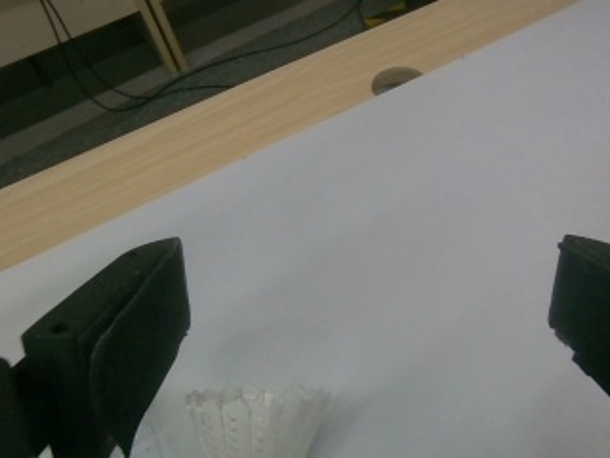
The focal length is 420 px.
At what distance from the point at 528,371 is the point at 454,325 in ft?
0.140

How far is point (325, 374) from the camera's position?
0.722 ft

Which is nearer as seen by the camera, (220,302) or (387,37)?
(220,302)

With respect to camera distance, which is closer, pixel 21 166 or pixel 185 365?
pixel 185 365

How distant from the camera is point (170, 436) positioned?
21.4cm

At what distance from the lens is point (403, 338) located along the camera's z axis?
225 millimetres

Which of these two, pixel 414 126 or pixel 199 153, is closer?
pixel 414 126

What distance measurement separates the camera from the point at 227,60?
144.7cm

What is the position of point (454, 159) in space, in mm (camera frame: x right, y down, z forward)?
(105, -49, 284)

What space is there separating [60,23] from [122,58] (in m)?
0.341

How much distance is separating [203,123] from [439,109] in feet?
0.651

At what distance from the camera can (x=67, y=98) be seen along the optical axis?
1441 millimetres

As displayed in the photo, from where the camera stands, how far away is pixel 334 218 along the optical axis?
271mm

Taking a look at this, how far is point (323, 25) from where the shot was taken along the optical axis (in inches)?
58.92

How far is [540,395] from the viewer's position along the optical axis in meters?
0.200

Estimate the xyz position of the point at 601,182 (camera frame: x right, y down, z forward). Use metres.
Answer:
(0.194, -0.031, 0.259)

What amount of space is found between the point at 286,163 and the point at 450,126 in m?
0.124

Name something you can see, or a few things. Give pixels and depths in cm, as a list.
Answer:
- bare wooden strip (161, 144): 35.7 cm
